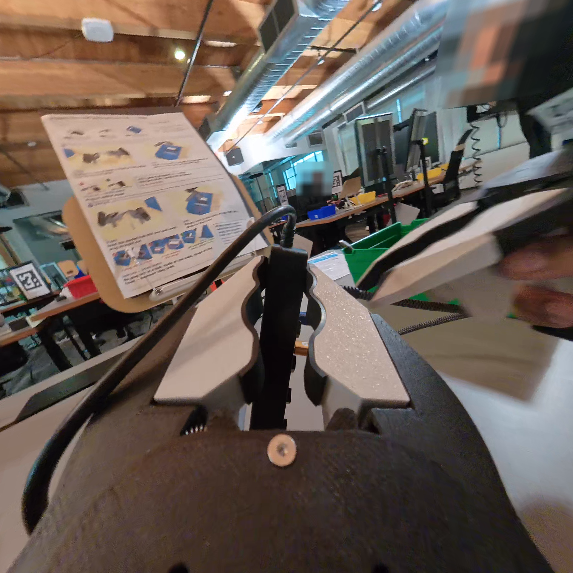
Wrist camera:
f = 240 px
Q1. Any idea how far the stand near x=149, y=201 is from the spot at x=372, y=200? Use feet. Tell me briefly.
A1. Just about 10.1 ft.

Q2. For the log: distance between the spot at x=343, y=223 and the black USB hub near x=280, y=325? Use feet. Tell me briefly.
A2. Somewhere around 8.8 ft.

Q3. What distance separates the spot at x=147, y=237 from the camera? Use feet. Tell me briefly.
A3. It's roughly 1.4 ft from the lens.

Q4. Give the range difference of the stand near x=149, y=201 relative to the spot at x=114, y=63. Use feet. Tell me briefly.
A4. Looks like -9.6 ft.

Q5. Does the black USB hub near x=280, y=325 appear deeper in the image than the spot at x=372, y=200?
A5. No

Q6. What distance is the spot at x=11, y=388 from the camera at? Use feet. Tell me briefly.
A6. Depth: 7.4 ft.

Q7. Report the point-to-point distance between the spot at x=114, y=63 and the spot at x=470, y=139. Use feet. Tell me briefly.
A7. Straight line: 19.5 ft.

